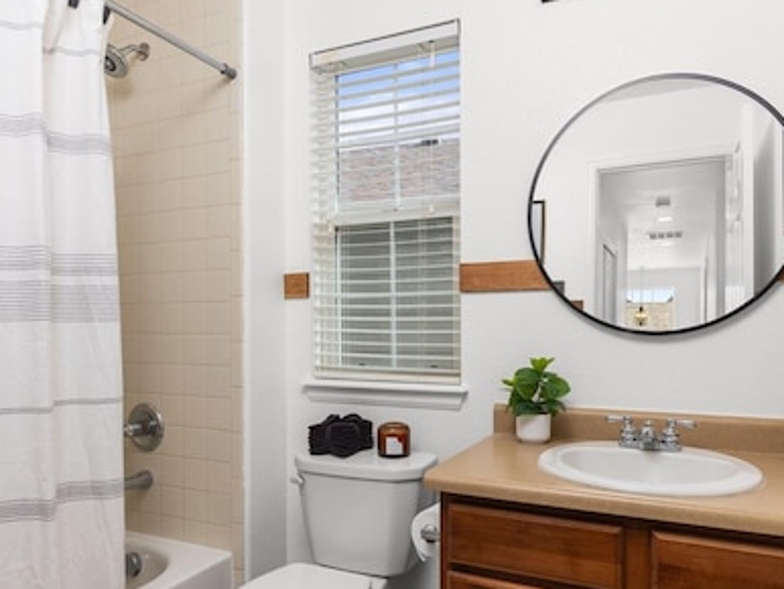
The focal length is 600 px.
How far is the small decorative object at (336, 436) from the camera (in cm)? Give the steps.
Edge pixels: (307, 436), (373, 436)
Physical size ≈ 20.8 cm
Apparent size = 373 − 307 = 66 px
Distance = focal length × physical size ÷ apparent size = 600 × 20.8 ÷ 66 = 189.1 cm
